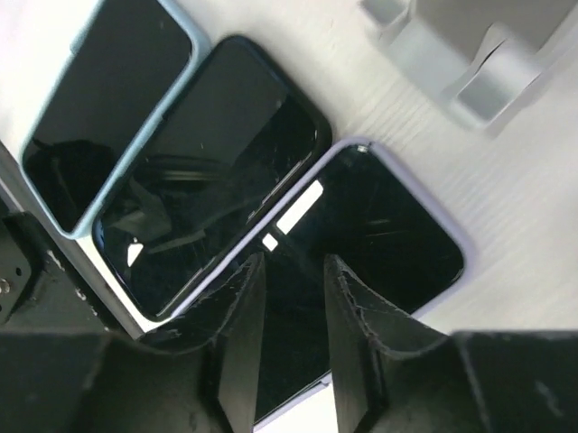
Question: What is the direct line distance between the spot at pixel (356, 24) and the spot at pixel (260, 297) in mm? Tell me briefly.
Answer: 121 mm

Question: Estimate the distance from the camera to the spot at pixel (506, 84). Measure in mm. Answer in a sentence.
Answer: I'd say 131 mm.

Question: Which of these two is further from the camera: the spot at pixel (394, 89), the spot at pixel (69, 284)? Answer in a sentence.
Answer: The spot at pixel (69, 284) is deeper.

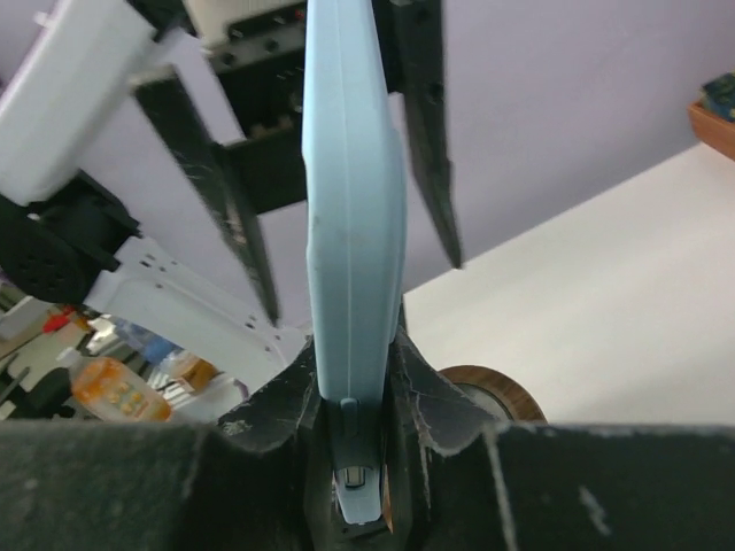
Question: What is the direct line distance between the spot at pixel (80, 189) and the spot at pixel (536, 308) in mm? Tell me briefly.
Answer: 478 mm

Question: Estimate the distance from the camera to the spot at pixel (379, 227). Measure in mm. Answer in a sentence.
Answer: I'd say 74 mm.

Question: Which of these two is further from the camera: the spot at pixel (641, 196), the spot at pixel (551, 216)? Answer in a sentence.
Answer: The spot at pixel (551, 216) is deeper.

